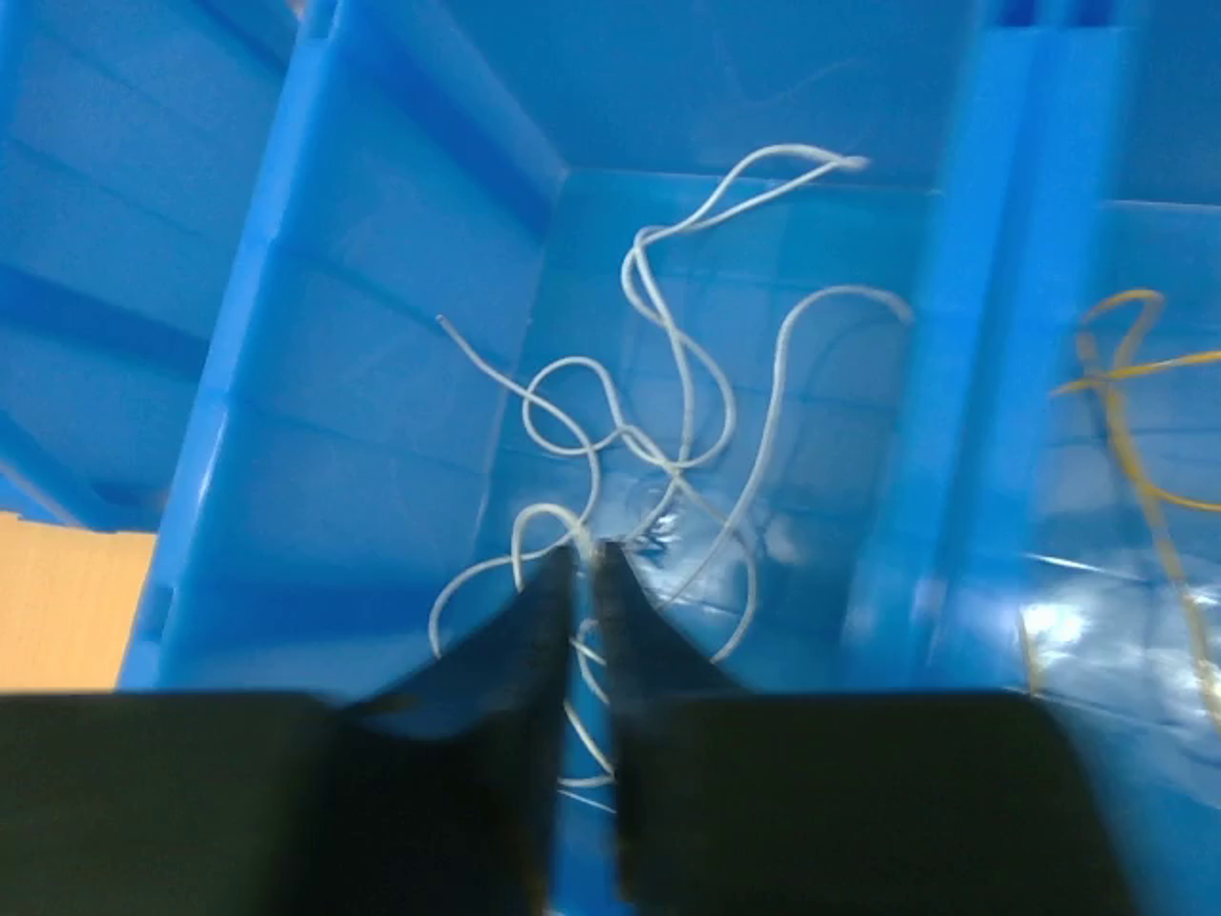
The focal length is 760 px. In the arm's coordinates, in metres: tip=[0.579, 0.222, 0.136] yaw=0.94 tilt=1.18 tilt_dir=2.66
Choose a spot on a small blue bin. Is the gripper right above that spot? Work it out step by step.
Small blue bin: pixel (138, 104)
Going straight down, the gripper lands at: (700, 601)
Error right in the image ≈ -0.158 m
Error up in the image ≈ 0.160 m
Image right, in the arm's axes = (cos(yaw), sin(yaw)) = (cos(0.94), sin(0.94)) = (0.590, 0.808)
Image up, in the arm's axes = (-sin(yaw), cos(yaw)) = (-0.808, 0.590)
Move = error right × image right + error up × image up = -0.158 × (0.590, 0.808) + 0.160 × (-0.808, 0.590) = (-0.223, -0.033) m
New position = tip + move = (0.579, 0.222) + (-0.223, -0.033) = (0.356, 0.189) m
Distance to move = √((-0.223)² + (-0.033)²) = 0.225 m
Lined up (within 0.02 m)? 0.225 ≥ 0.02, so no
